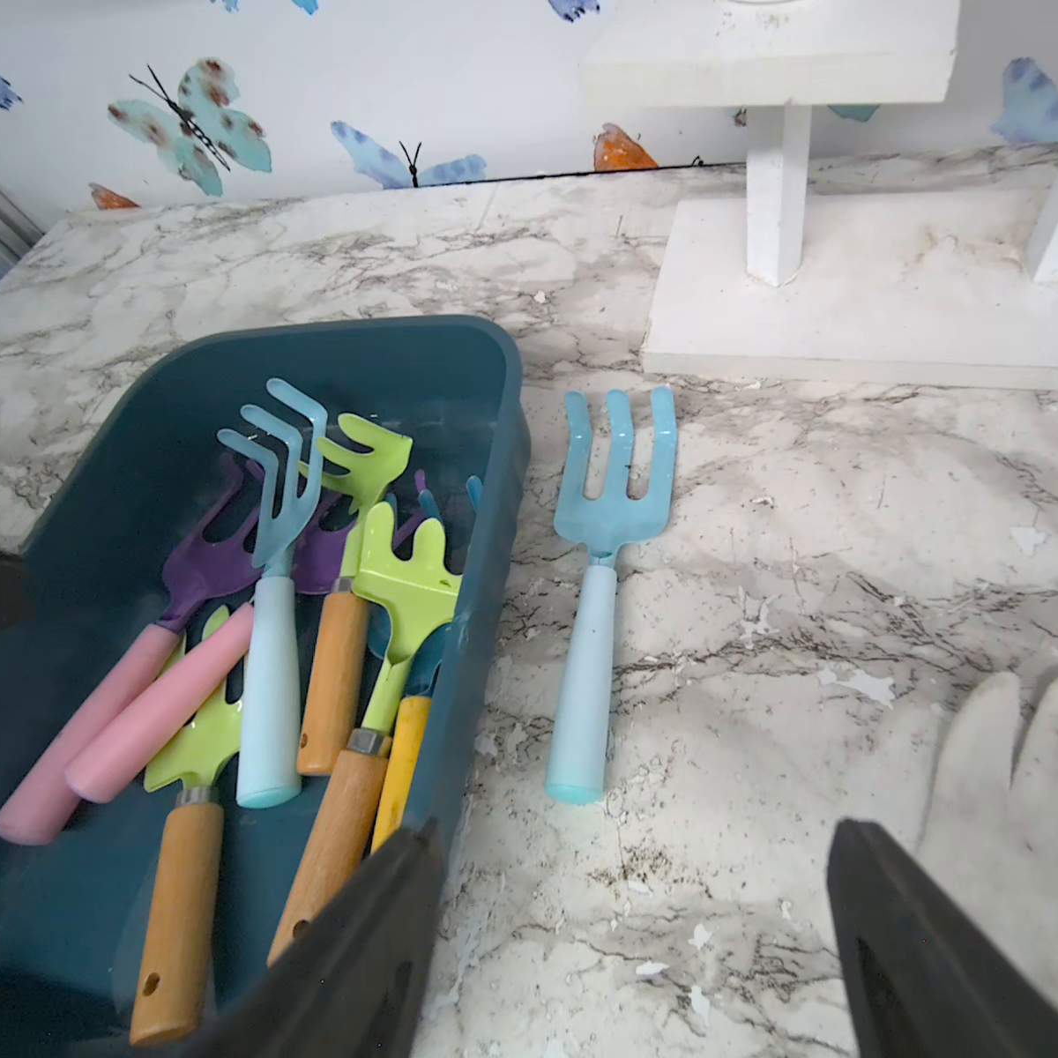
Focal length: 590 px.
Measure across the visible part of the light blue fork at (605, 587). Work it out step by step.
Real span ≈ 20.2 cm
Edge pixels: (587, 803), (623, 392)
Span in the image = √((623 - 587)² + (803 - 392)²) = 413 px
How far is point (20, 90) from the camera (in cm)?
52.9
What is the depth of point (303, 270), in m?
0.504
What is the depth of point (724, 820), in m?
0.249
